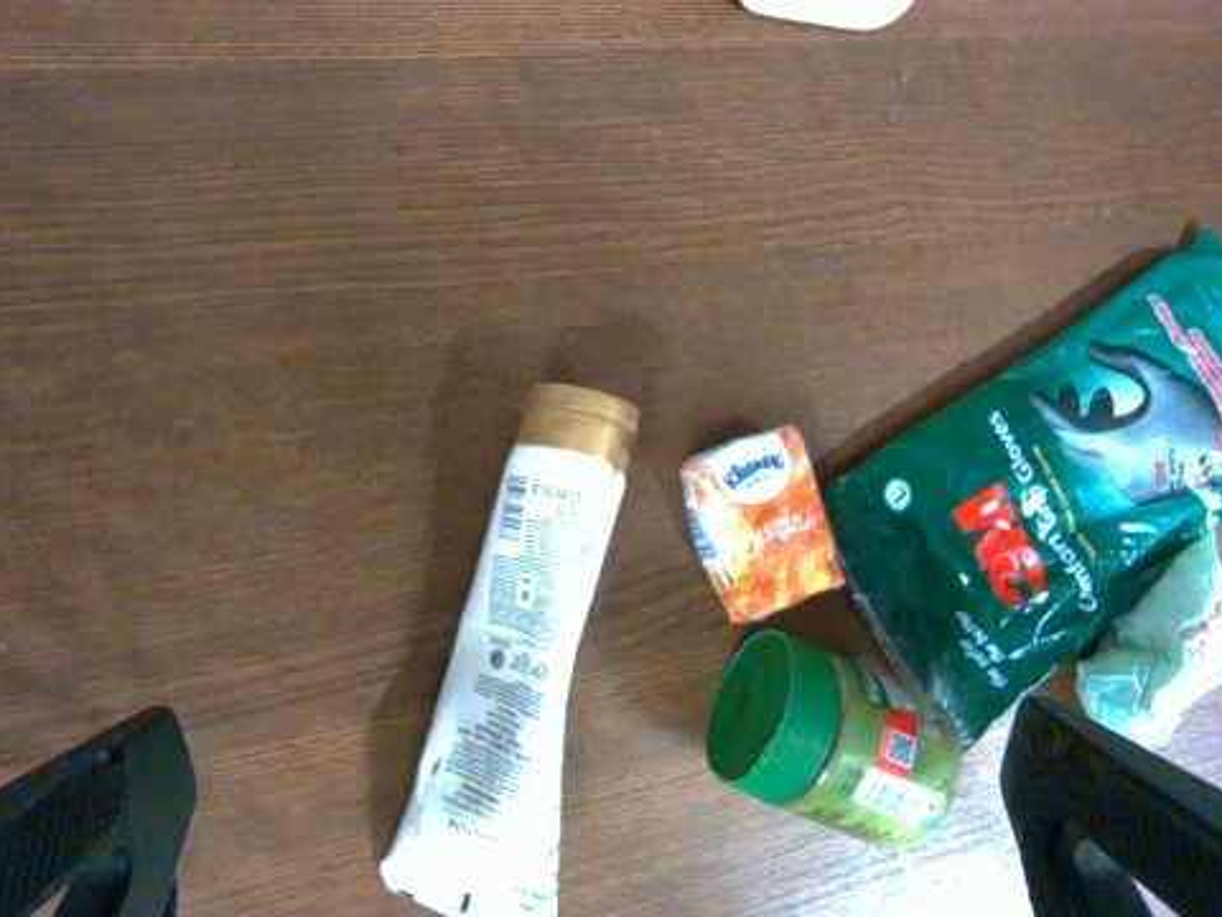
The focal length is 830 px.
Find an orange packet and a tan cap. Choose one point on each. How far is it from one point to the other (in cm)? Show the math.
Orange packet: at (757, 513), depth ≈ 35.4 cm
Tan cap: at (576, 419), depth ≈ 32.2 cm
Offset in the image plane ≈ 8.5 cm
Depth offset = 35.4 − 32.2 = 3.2 cm
Distance = √(offset in the image plane² + depth offset²) = √(8.5² + 3.2²) = 9.1 cm
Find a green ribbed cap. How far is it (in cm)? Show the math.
Position in the image: (772, 724)
Opposite edges: (744, 789), (806, 644)
Size in pixels = √((806 − 744)² + (789 − 644)²) = 158 px
Physical size ≈ 6.1 cm
Distance = focal length × physical size ÷ size in pixels = 830 × 6.1 ÷ 158 = 32.0 cm
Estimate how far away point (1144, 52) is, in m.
0.470
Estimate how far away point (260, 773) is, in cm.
32.4
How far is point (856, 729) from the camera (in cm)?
31.6
